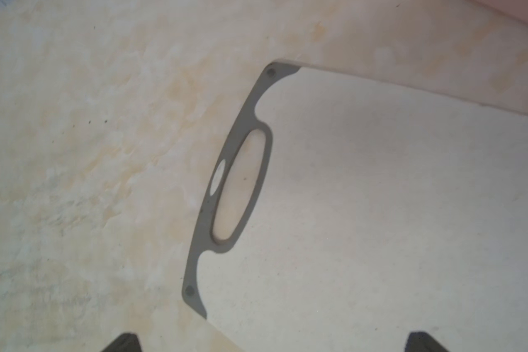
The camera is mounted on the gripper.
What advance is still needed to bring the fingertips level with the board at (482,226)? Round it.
8 centimeters

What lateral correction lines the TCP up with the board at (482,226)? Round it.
13 centimeters to the right

